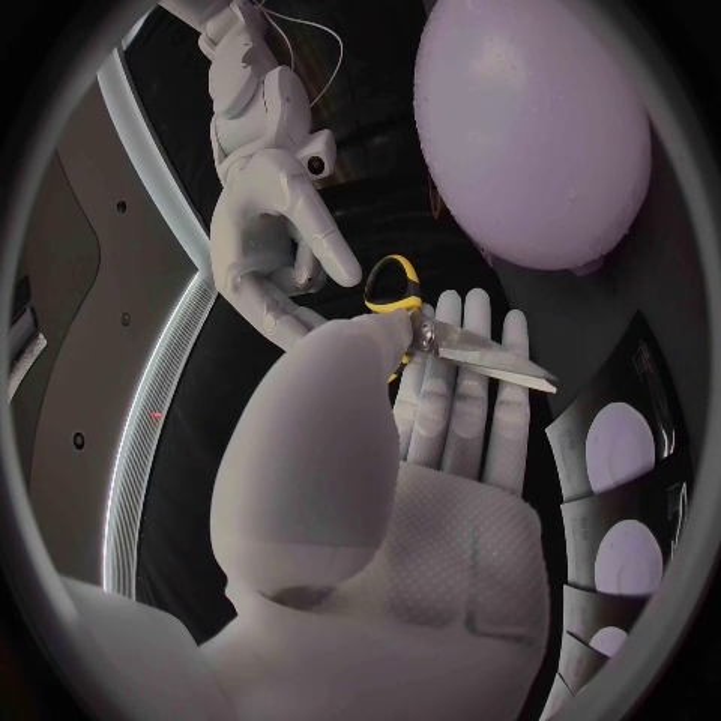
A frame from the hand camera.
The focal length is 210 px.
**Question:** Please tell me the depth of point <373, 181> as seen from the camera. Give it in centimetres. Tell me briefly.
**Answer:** Point <373, 181> has a depth from the camera of 98.6cm.

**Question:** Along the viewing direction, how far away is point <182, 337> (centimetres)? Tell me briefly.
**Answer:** Measured from the camera, point <182, 337> is 108.6cm away.

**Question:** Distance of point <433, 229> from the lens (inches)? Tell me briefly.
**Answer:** The range from the camera to point <433, 229> is 35.1in.

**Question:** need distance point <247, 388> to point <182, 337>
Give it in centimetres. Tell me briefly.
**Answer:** Taking depth into account, point <247, 388> and point <182, 337> are 81.4cm apart.

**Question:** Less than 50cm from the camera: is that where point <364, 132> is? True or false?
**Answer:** False

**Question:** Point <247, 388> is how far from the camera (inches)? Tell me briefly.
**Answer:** Point <247, 388> appears at a camera distance of 32.5in.

